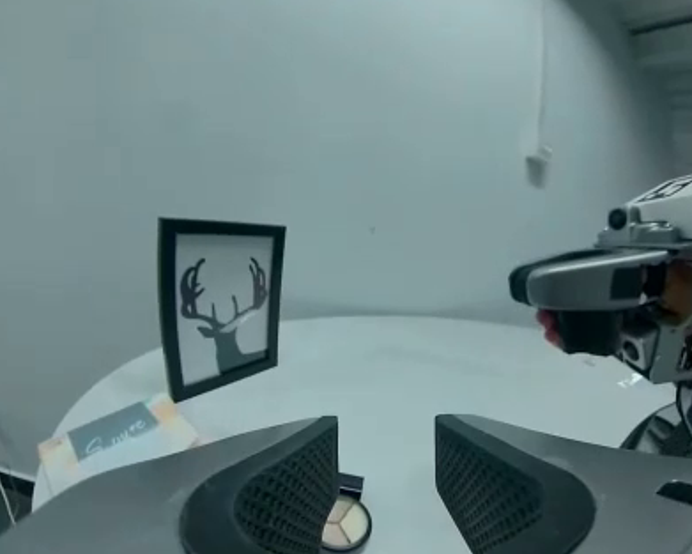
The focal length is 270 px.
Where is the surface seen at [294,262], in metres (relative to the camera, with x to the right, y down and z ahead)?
(-0.116, -0.032, 0.607)

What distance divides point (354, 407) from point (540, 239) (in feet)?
2.915

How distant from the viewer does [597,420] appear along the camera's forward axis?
27.2 cm

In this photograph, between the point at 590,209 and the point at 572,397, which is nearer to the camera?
the point at 572,397

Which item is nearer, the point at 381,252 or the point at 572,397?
the point at 572,397

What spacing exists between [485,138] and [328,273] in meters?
0.589

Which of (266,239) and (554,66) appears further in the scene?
(554,66)

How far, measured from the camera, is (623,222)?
14.7cm

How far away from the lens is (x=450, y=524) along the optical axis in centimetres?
15.9

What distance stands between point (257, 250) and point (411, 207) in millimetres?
447

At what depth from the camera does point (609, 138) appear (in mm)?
831

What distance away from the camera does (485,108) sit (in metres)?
0.641

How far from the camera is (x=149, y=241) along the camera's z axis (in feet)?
1.692

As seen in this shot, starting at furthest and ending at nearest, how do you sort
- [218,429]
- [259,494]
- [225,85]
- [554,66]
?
[554,66], [225,85], [218,429], [259,494]

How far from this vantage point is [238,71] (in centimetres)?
48.4

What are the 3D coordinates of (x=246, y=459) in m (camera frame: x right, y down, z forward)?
(-0.028, 0.049, 0.063)

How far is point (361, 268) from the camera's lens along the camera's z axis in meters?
0.651

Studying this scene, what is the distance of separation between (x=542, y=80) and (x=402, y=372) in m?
1.064

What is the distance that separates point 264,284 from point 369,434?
223 mm

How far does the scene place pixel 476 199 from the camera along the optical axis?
27.39 inches

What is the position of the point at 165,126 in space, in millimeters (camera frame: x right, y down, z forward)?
(-379, -309, 474)

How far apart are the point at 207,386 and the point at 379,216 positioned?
0.501m

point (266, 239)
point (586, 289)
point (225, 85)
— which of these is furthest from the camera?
point (225, 85)
